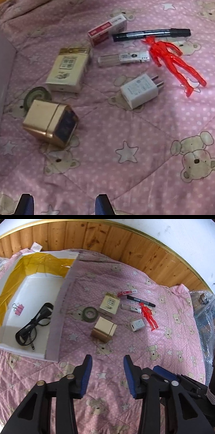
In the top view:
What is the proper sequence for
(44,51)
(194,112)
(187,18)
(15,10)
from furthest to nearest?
1. (15,10)
2. (44,51)
3. (187,18)
4. (194,112)

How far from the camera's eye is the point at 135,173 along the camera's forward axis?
0.736 ft

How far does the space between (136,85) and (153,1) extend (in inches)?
8.72

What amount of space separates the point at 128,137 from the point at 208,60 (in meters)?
0.18

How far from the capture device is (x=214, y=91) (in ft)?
0.82

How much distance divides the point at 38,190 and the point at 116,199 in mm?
104

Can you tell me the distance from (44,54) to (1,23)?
0.729 ft

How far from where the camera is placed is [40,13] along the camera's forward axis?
401mm

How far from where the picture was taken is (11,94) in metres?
0.34

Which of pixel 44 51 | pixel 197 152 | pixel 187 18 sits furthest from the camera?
pixel 44 51

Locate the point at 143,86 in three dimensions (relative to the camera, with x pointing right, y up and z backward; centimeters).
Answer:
(4.7, 2.8, -25.7)

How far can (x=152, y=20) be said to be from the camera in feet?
1.11

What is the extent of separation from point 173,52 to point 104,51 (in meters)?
0.11

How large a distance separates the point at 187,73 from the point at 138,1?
19.9 cm

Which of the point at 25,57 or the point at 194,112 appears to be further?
the point at 25,57

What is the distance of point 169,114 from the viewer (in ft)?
0.82

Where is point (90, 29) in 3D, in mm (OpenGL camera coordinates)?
(-24, 148, -354)

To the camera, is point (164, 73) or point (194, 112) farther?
point (164, 73)

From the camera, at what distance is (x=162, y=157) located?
0.745ft

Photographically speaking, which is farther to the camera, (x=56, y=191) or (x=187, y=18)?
(x=187, y=18)

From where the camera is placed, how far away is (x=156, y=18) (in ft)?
1.10

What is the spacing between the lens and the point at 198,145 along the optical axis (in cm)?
22.4

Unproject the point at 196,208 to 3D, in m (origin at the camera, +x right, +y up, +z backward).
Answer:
(0.107, -0.105, -0.188)
